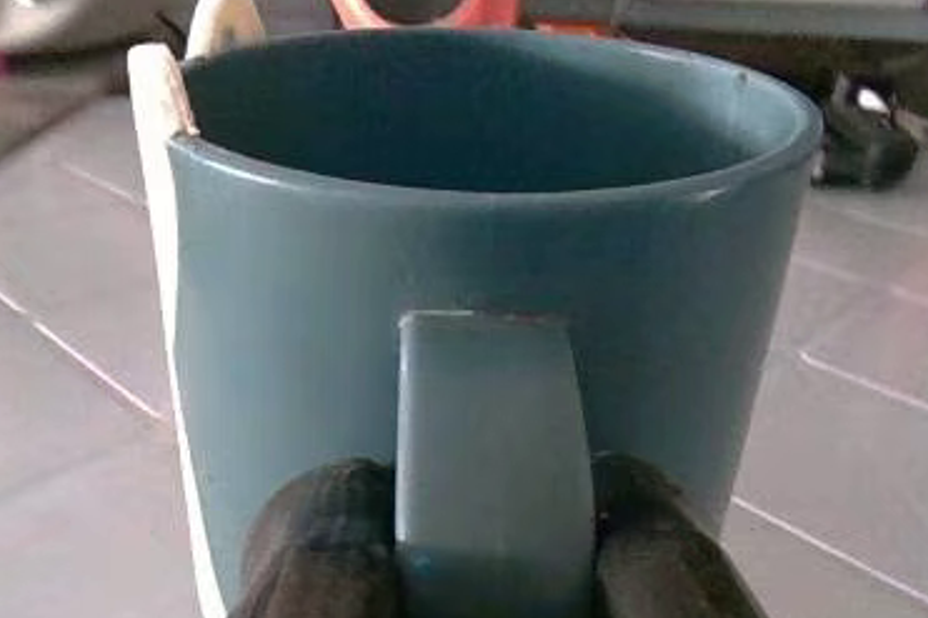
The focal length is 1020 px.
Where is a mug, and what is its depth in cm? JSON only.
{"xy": [476, 261], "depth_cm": 8.8}
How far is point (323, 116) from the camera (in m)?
0.159
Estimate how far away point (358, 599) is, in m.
0.068
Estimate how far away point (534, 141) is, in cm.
16.7
